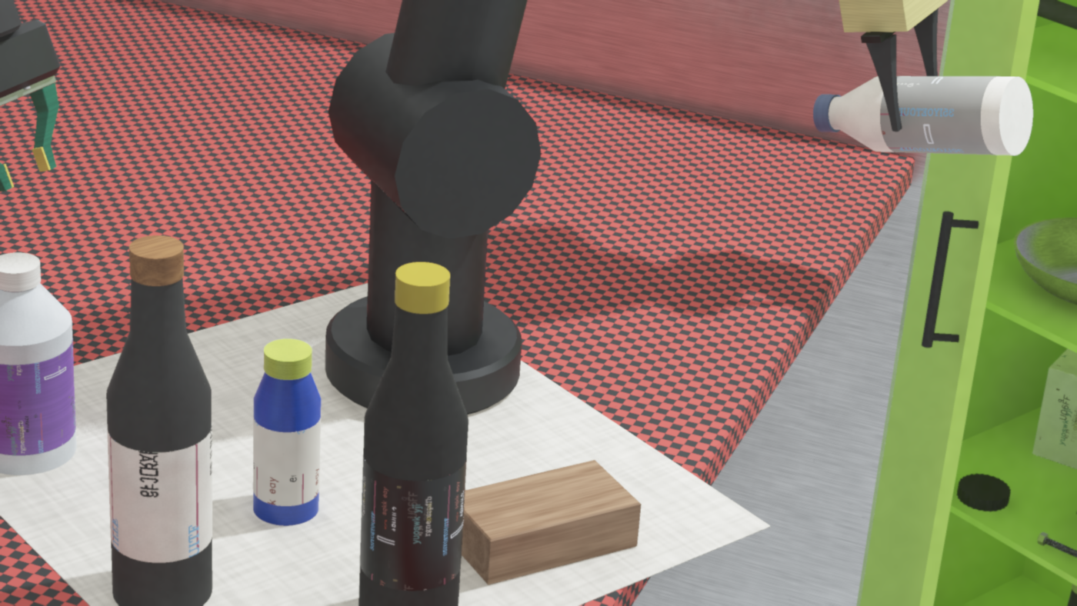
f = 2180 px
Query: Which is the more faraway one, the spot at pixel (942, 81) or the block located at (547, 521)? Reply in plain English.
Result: Looking at the spot at pixel (942, 81) and the block located at (547, 521), the one further back is the spot at pixel (942, 81).
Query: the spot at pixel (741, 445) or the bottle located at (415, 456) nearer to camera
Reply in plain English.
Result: In the comparison between the spot at pixel (741, 445) and the bottle located at (415, 456), the closer to the camera is the bottle located at (415, 456).
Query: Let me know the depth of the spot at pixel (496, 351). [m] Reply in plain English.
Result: From the lens, the spot at pixel (496, 351) is about 1.55 metres away.
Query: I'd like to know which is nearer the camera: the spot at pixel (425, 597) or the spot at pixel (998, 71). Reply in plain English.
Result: For the spot at pixel (425, 597) versus the spot at pixel (998, 71), closer to the camera is the spot at pixel (425, 597).
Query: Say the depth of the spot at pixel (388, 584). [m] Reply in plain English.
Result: The z-distance from the camera to the spot at pixel (388, 584) is 1.27 metres.
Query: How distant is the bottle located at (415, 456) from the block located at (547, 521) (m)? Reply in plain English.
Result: The Euclidean distance from the block located at (547, 521) to the bottle located at (415, 456) measures 0.16 metres.
